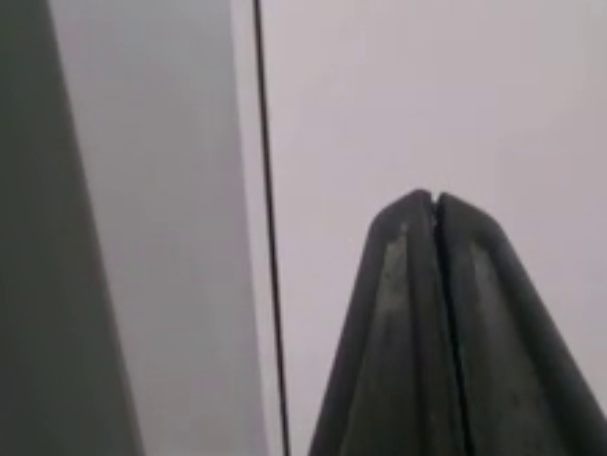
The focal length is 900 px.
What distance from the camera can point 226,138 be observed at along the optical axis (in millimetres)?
693

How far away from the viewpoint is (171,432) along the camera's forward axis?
0.886 meters

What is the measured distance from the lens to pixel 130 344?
0.814m

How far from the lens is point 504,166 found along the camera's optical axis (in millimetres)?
395

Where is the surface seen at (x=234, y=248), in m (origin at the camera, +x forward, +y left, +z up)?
(0.750, 0.057, -0.018)

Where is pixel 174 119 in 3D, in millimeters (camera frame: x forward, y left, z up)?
(684, 96, 80)

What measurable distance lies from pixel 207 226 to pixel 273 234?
12.97 inches

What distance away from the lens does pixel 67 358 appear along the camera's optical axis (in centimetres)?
64.2

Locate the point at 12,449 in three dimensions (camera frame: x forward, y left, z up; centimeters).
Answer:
(52.5, 16.7, -12.8)

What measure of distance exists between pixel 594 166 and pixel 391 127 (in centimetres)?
9.4

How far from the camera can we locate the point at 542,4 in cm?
35.1

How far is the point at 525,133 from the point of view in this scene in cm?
38.5

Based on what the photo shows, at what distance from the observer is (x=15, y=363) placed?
53.7cm

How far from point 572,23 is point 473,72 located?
0.043 meters

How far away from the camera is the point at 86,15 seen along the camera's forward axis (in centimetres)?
63.5
